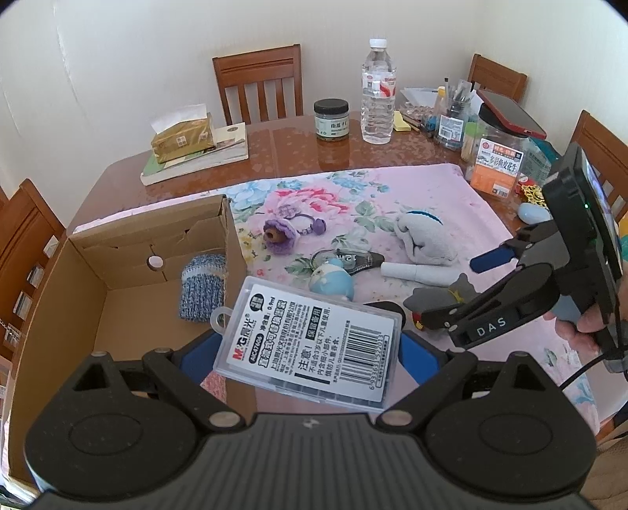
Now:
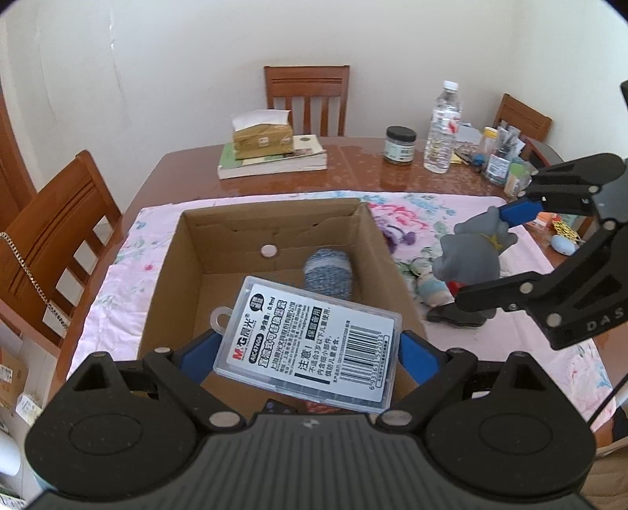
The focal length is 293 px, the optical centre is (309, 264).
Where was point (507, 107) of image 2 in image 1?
[479, 68]
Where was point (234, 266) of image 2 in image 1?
[132, 280]
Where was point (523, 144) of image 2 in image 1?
[481, 100]
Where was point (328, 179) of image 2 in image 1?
[246, 170]
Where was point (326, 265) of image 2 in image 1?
[197, 274]
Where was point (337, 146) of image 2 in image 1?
[269, 131]
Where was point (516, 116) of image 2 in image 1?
[490, 76]
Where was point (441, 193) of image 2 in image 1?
[376, 166]
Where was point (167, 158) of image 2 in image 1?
[108, 170]
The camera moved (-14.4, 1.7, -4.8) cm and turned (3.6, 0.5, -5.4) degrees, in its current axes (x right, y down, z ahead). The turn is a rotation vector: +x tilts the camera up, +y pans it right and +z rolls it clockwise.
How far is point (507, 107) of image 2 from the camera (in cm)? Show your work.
In image 1: (479, 68)
Lens distortion: too large to triangulate
Estimated depth ≈ 112.0 cm
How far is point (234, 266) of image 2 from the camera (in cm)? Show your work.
In image 1: (132, 280)
Lens distortion: too large to triangulate
Estimated depth ≈ 38.2 cm
